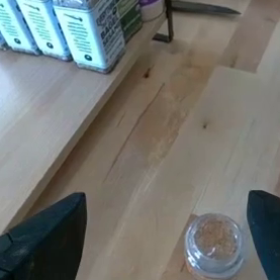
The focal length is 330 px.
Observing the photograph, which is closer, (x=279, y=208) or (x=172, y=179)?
(x=279, y=208)

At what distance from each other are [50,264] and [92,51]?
0.869 feet

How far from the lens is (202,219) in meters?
0.217

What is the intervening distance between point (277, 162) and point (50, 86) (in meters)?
0.233

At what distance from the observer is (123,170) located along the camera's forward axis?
1.038ft

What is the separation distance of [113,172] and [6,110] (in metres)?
0.124

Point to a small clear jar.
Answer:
[215,248]

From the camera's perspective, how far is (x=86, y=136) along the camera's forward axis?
347 mm

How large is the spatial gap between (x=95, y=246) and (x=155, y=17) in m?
0.248

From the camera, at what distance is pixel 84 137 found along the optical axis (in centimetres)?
34.6

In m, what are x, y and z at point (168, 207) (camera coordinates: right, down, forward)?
(0.025, 0.060, 0.287)

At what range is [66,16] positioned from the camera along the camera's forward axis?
0.291 meters

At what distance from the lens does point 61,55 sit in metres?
0.344

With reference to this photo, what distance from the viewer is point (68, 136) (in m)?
0.294

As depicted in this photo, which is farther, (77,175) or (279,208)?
(77,175)

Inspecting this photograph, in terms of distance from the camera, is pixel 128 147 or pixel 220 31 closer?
pixel 128 147

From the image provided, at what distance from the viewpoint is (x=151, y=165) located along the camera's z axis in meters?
0.315

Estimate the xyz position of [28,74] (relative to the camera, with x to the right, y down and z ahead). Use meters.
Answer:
(-0.122, -0.071, 0.354)
